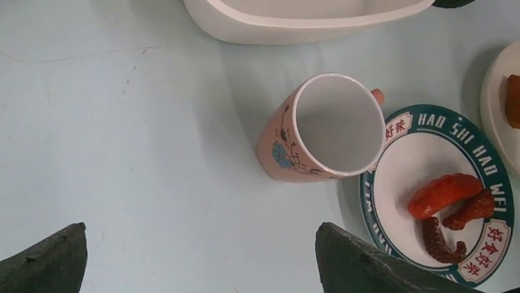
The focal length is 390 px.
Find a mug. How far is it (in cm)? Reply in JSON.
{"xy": [321, 127], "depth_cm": 36.6}
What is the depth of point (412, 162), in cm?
43.0
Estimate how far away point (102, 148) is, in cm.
34.9
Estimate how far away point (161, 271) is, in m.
0.346
